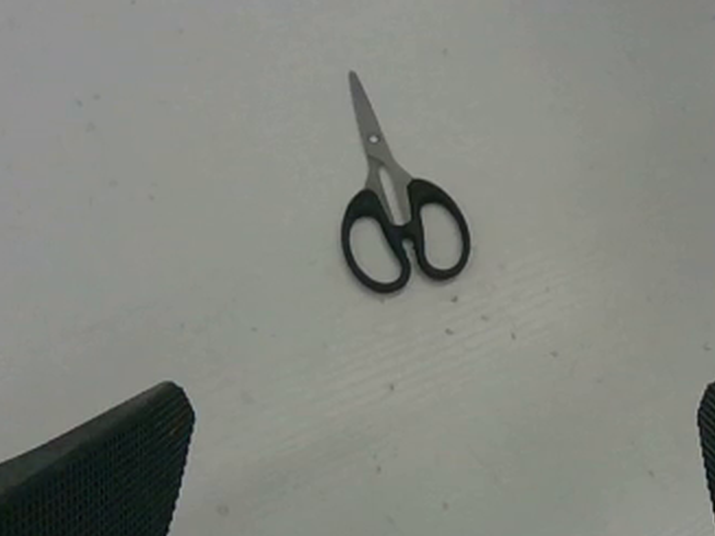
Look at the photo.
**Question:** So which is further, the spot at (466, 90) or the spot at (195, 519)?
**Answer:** The spot at (466, 90).

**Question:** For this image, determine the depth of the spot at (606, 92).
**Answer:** 43.3 cm.

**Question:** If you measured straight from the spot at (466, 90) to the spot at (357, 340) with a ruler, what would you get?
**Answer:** 14.1 cm.

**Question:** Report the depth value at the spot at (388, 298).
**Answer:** 38.9 cm.

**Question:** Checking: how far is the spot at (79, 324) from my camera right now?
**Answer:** 38.0 cm.

